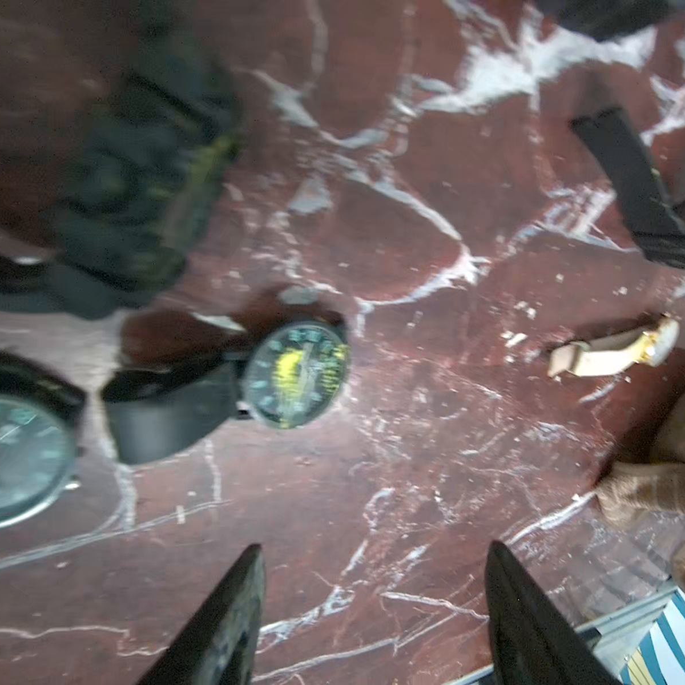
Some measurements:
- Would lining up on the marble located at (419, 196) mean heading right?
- Yes
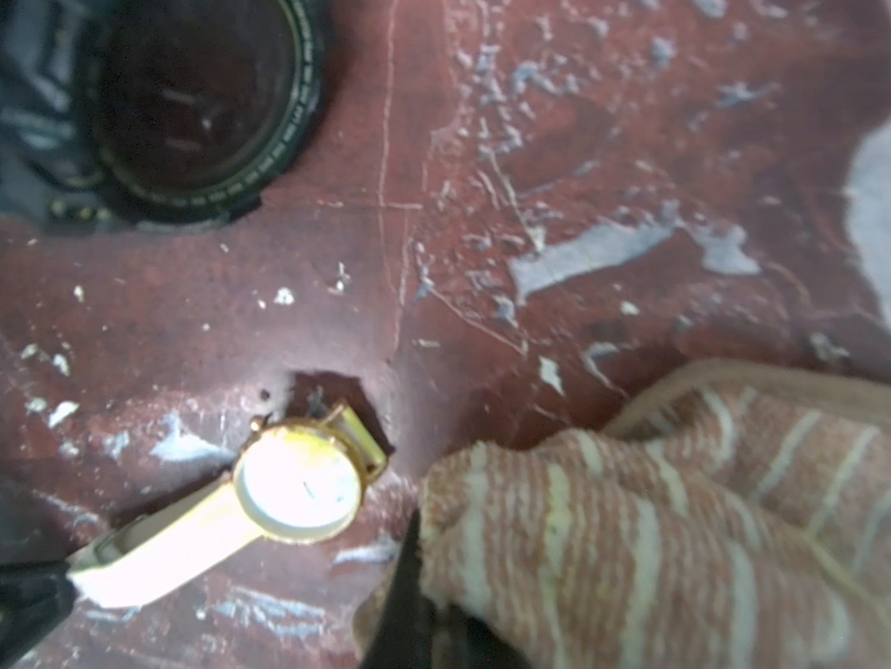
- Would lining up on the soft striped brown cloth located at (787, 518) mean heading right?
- Yes
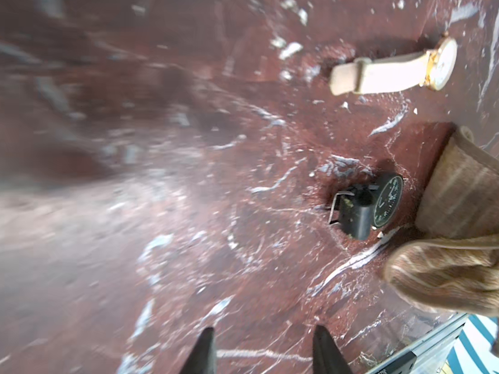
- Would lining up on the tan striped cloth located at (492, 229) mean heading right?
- Yes
